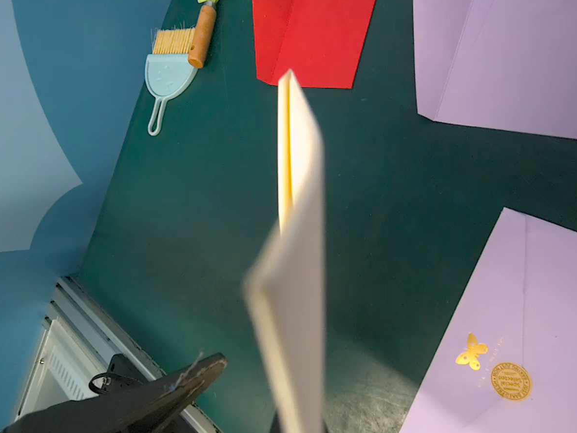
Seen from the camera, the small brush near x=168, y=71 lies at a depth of 51.3 centimeters.
